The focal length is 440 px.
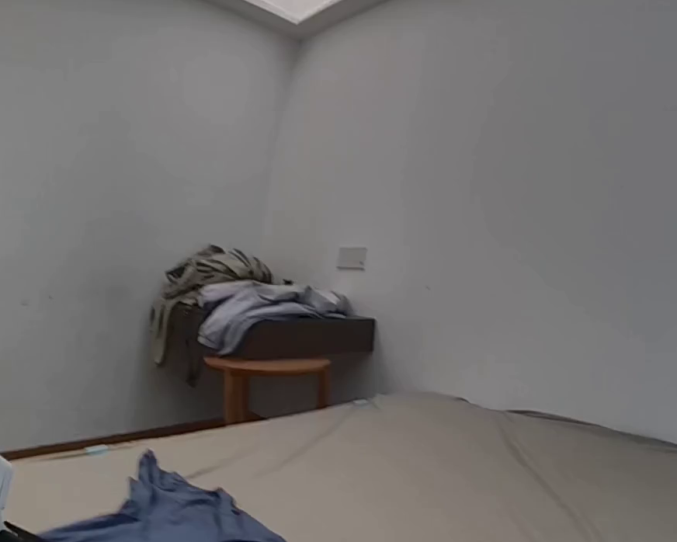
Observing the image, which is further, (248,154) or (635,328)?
(248,154)

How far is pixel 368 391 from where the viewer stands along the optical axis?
180.5cm

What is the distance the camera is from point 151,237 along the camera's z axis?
6.893ft

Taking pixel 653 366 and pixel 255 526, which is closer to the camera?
pixel 255 526

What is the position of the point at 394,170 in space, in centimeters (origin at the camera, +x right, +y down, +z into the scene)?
(21.7, -42.1, 182.6)

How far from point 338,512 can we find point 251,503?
0.498ft

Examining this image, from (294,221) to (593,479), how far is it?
1871 mm

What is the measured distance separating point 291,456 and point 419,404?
0.60 m

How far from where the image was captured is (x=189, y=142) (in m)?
2.22

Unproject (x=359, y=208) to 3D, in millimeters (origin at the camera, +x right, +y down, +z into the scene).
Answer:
(83, -274, 1957)

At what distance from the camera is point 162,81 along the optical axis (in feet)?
6.89

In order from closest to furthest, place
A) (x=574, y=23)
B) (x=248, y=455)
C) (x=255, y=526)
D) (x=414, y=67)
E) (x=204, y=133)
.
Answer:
(x=255, y=526) → (x=248, y=455) → (x=574, y=23) → (x=414, y=67) → (x=204, y=133)

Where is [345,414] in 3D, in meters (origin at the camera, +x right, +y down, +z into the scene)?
(0.011, 0.403, 1.222)

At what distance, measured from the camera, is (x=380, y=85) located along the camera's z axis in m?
1.98

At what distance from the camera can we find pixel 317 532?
1.928ft

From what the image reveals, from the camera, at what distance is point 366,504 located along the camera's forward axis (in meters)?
0.68

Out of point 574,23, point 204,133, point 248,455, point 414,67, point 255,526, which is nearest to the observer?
point 255,526

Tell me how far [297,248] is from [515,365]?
1282 millimetres

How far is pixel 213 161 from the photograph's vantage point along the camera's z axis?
2.31m

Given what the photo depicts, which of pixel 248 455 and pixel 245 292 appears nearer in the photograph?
pixel 248 455

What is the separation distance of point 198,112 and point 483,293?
174.5 centimetres

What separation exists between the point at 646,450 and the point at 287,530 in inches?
37.07

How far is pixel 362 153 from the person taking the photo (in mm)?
1987
